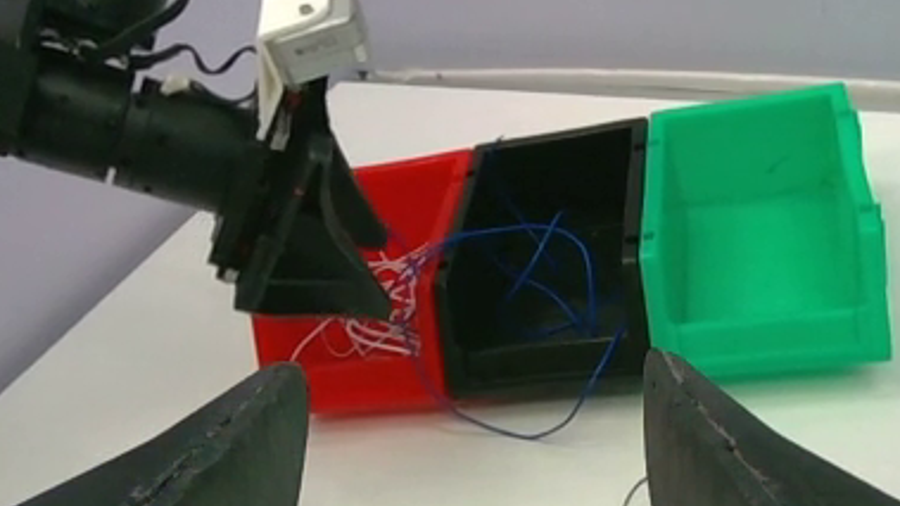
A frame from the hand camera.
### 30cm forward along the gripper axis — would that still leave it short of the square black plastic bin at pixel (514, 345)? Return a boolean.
False

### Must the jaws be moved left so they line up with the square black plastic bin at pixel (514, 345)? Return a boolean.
False

